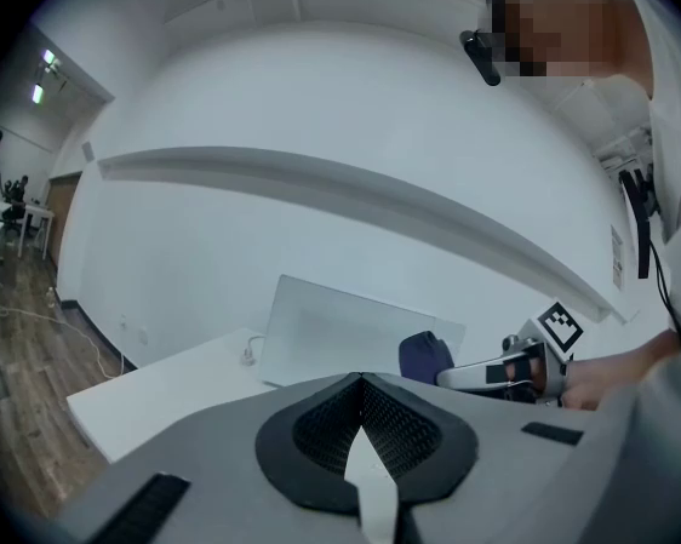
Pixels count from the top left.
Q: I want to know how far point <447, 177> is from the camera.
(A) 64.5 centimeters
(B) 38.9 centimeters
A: A
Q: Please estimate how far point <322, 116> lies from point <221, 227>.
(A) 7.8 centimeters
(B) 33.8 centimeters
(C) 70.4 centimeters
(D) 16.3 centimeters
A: C
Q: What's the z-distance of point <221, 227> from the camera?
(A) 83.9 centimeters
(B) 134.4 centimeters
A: A
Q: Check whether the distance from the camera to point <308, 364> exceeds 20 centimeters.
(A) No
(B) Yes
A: B
